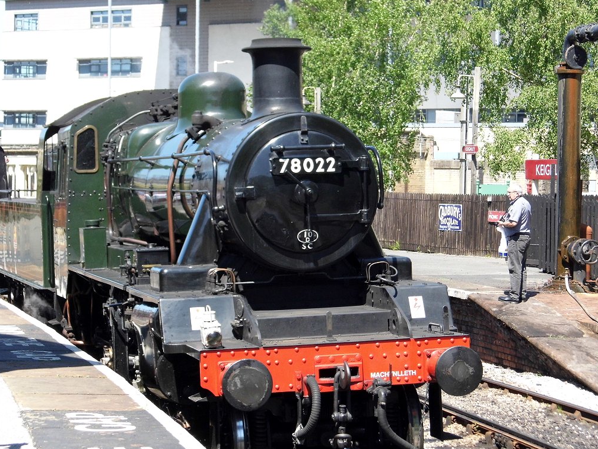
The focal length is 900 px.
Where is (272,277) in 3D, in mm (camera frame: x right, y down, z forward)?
(-216, 420, 7234)

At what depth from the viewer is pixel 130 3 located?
5469cm

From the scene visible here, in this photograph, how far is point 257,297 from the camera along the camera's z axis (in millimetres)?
7255

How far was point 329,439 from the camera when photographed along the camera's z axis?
657 centimetres

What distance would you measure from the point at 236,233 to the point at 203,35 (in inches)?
1912

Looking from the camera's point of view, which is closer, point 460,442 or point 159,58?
point 460,442

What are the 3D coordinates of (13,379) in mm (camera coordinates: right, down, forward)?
(-2392, 1294, 7530)

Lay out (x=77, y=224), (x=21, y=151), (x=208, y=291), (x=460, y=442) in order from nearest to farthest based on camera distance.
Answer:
(x=208, y=291) < (x=460, y=442) < (x=77, y=224) < (x=21, y=151)

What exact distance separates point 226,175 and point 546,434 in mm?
4108

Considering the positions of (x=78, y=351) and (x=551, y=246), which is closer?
(x=78, y=351)

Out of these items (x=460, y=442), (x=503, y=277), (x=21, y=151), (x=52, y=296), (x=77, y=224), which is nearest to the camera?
(x=460, y=442)

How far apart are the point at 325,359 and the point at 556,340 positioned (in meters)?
5.76

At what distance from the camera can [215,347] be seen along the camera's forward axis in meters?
6.27

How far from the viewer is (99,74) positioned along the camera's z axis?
178ft

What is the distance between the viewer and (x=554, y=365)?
429 inches

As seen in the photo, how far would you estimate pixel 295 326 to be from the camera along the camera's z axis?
6771 millimetres

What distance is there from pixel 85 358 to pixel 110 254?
3.91 ft

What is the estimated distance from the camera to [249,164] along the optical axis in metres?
6.89

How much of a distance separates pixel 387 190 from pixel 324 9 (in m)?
7.25

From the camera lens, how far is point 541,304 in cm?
1272

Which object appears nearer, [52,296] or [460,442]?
[460,442]

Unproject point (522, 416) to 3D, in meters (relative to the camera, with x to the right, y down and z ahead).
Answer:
(2.28, 1.95, 9.27)

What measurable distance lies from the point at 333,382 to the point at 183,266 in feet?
5.22
